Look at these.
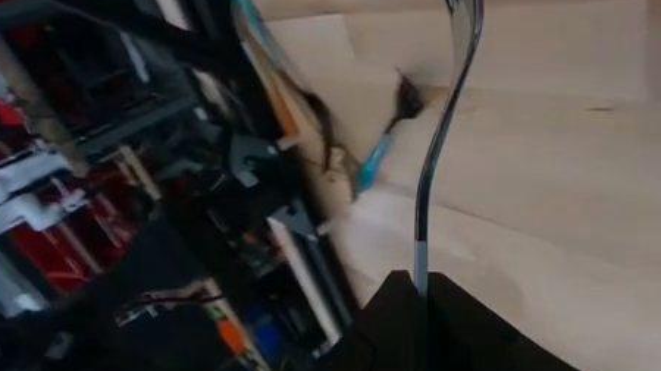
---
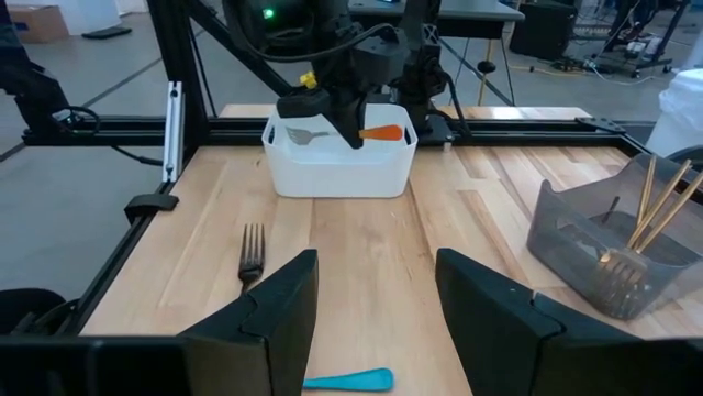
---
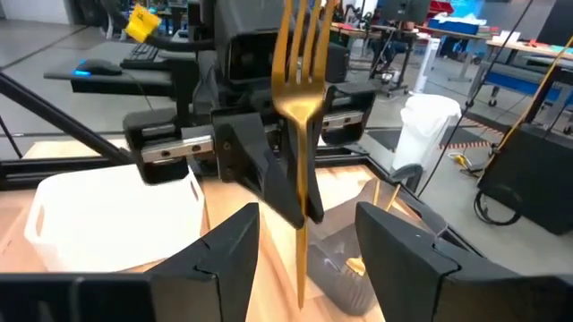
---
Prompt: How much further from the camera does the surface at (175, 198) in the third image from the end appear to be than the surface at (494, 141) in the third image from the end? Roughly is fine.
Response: 20cm

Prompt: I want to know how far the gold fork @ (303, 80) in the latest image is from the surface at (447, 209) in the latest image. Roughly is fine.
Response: 222cm

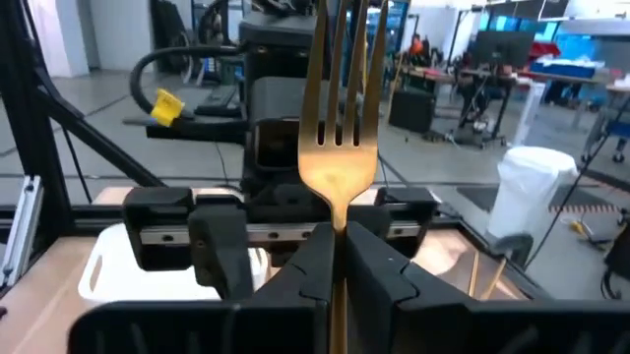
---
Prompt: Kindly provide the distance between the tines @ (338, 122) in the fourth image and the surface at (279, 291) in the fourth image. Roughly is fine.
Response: 7cm

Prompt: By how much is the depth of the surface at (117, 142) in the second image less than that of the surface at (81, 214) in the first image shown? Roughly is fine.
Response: 241cm

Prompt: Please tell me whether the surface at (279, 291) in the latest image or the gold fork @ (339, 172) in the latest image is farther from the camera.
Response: The gold fork @ (339, 172) in the latest image

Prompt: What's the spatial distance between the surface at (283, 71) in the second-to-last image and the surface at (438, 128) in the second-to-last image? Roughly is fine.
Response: 223cm

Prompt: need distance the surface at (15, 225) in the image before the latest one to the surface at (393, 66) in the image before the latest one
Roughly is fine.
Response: 503cm

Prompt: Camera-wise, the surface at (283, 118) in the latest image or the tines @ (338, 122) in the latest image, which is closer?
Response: The tines @ (338, 122) in the latest image

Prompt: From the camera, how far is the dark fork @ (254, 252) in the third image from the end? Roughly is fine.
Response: 39cm

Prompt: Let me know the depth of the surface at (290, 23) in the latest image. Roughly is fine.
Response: 20cm

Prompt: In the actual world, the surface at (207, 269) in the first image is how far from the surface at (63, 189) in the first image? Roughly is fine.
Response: 266cm

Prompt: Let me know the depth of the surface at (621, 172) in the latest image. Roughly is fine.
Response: 347cm

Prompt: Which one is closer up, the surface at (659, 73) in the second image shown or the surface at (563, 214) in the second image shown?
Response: The surface at (563, 214) in the second image shown

